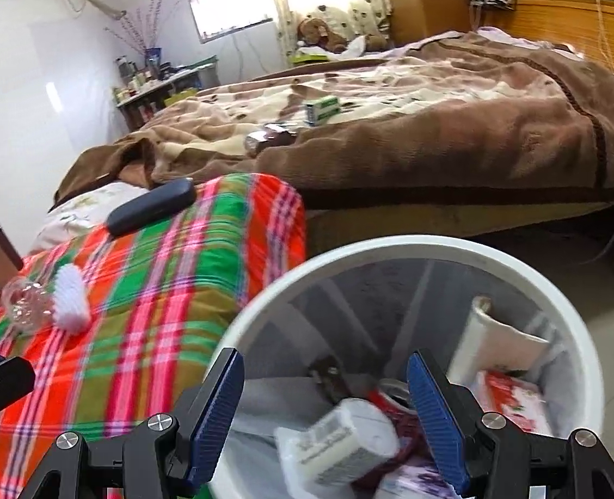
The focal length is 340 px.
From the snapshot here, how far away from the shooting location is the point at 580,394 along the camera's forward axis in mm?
121

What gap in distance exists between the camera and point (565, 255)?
790 millimetres

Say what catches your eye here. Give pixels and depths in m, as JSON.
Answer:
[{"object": "white trash bin", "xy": [439, 249], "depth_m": 0.240}, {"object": "paper cup", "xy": [499, 347], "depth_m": 0.186}, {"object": "red can", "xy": [393, 393], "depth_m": 0.226}, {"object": "big bed", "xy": [439, 129], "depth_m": 0.559}]

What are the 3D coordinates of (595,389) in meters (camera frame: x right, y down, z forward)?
(0.150, 0.070, 0.115)

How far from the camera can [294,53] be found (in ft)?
7.384

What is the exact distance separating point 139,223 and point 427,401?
0.433 meters

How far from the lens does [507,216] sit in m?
0.602

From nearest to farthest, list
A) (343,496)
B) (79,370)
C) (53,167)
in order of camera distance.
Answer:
(343,496) < (79,370) < (53,167)

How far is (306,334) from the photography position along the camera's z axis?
267 mm

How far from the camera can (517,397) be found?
0.565 feet

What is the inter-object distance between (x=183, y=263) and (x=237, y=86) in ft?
4.852

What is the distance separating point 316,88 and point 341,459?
1.218 metres

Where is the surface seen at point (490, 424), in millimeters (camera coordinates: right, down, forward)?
(46, 43, 66)

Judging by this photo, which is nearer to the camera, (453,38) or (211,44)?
(453,38)

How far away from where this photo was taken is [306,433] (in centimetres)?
19.6

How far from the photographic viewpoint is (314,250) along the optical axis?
0.660 metres

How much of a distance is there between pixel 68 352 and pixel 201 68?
2.385 m

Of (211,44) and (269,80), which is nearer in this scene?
(269,80)
